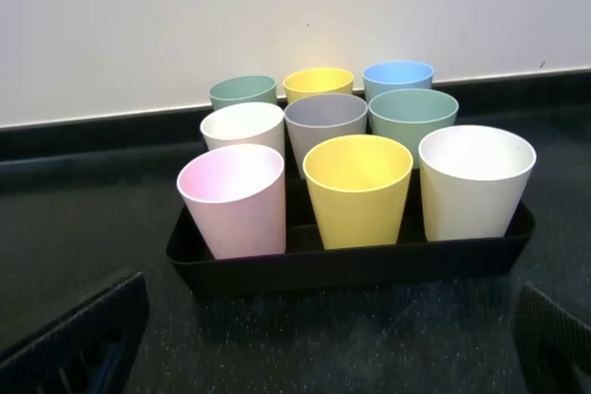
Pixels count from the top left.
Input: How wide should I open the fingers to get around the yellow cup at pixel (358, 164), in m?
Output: 0.08 m
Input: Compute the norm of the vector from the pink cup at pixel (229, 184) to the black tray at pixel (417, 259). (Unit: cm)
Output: 18 cm
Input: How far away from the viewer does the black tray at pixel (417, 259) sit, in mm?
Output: 312 mm
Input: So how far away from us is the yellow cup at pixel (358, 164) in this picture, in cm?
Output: 36 cm
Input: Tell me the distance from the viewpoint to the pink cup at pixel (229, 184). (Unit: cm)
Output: 36 cm
